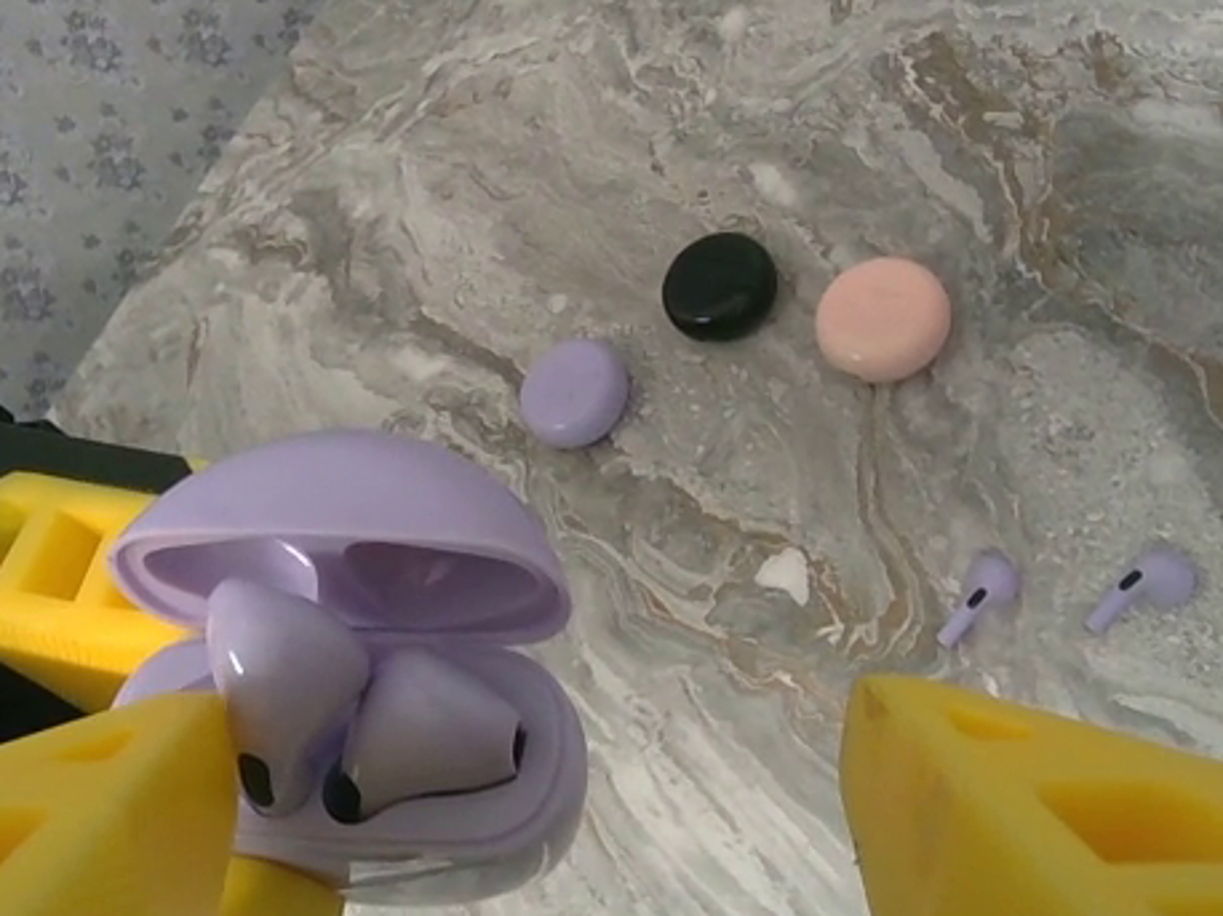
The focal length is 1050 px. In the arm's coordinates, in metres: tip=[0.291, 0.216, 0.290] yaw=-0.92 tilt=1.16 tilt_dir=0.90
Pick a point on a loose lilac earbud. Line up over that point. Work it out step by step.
Loose lilac earbud: pixel (978, 596)
Where the gripper would land: (602, 762)
Offset right in the image ~ 0.012 m
Offset up in the image ~ 0.102 m
Image right, in the arm's axes = (cos(yaw), sin(yaw)) = (cos(-0.92), sin(-0.92)) = (0.606, -0.796)
Image up, in the arm's axes = (-sin(yaw), cos(yaw)) = (0.796, 0.606)
Move = offset right * image right + offset up * image up = 0.012 * (0.606, -0.796) + 0.102 * (0.796, 0.606) = (0.088, 0.052) m
New position = tip + move = (0.291, 0.216) + (0.088, 0.052) = (0.379, 0.268) m
Distance to move = sqrt(0.088**2 + 0.052**2) = 0.102 m
Lined up before moving (within 0.02 m)? 0.102 >= 0.02, so no
